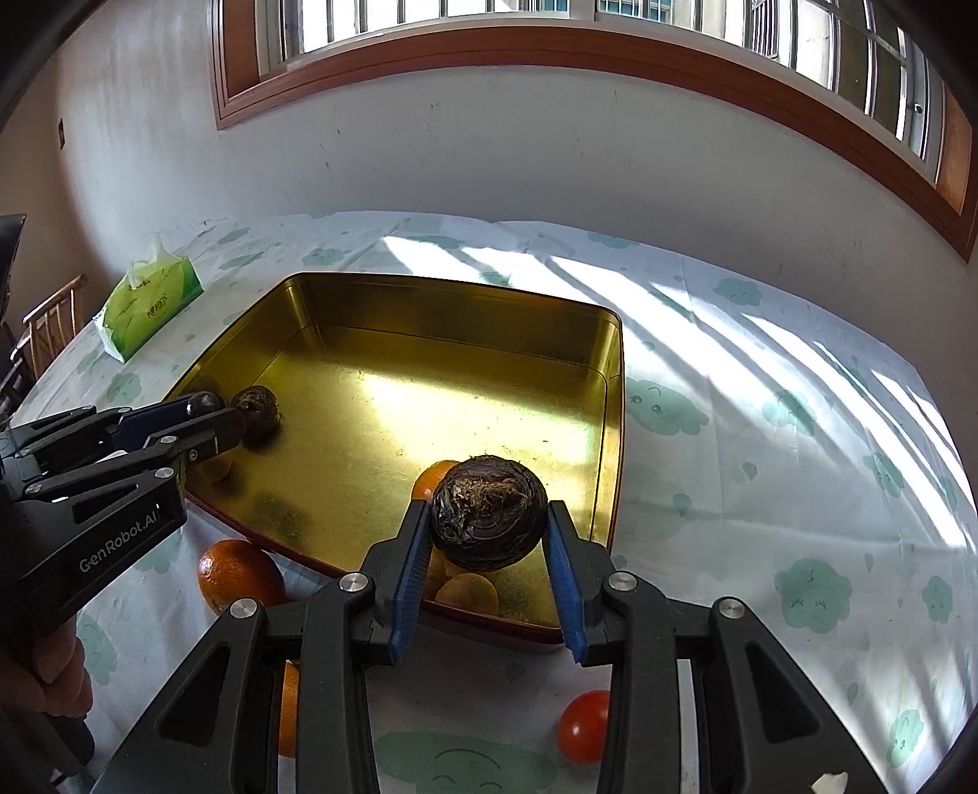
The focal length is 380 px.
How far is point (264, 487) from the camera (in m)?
0.179
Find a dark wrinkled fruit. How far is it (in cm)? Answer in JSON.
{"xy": [490, 502], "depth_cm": 10.7}
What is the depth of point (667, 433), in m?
0.205
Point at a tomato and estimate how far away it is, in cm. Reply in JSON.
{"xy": [582, 728], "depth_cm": 9.1}
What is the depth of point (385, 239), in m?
0.389
